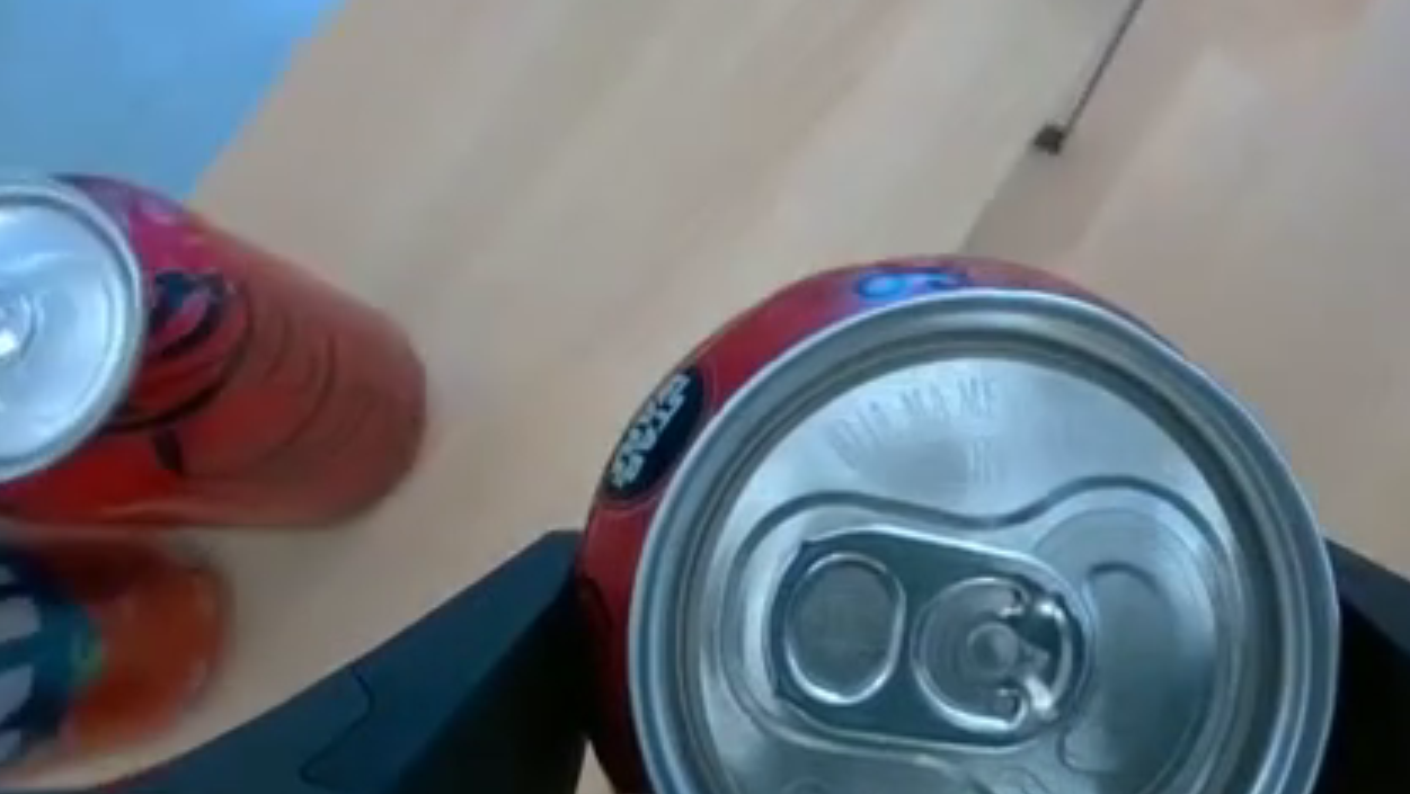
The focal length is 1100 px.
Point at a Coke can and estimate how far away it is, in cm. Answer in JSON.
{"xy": [106, 363], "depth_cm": 18.3}
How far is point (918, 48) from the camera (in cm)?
31.6
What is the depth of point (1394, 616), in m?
0.082
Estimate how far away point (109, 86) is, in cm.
133.5
